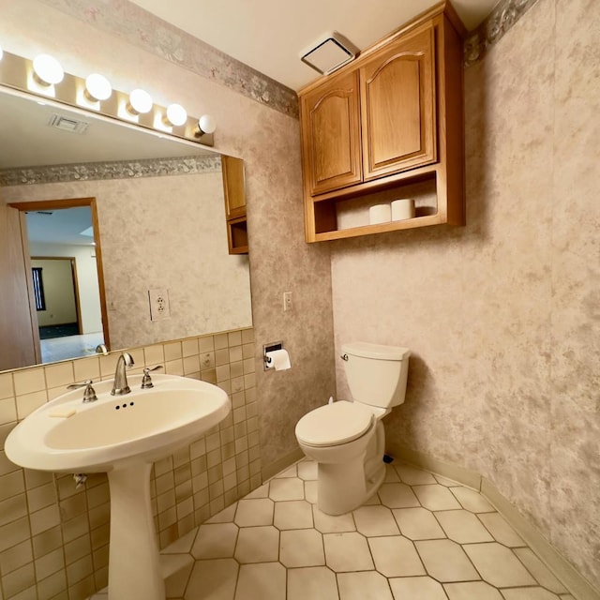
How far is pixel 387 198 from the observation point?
182cm

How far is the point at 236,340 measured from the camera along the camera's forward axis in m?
1.62

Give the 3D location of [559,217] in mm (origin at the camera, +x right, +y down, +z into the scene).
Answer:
(939, -301, 1102)

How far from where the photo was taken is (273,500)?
1.65 meters

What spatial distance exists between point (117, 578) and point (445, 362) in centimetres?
167

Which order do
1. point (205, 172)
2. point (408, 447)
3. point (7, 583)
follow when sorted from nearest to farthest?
point (7, 583), point (205, 172), point (408, 447)

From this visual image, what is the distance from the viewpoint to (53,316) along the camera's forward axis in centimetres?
110

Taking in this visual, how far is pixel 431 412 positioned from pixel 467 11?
198cm

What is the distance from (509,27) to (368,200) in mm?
928

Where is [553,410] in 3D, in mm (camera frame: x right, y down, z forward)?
(965, 419, 1157)

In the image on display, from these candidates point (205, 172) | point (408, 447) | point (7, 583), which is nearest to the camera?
point (7, 583)

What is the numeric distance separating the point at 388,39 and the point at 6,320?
1972 millimetres

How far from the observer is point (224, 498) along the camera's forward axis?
1.60 meters

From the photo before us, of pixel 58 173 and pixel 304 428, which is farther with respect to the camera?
pixel 304 428

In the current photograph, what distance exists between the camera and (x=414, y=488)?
1.68m

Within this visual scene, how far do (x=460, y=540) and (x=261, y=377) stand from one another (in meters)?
1.19

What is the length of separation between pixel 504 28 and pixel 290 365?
1.88m

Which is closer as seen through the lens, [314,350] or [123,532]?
[123,532]

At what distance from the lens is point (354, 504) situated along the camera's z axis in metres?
1.54

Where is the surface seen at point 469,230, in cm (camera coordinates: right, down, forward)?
(85, -35, 153)

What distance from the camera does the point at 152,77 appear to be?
131 cm

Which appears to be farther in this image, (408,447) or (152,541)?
(408,447)

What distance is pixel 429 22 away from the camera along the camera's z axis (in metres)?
1.33
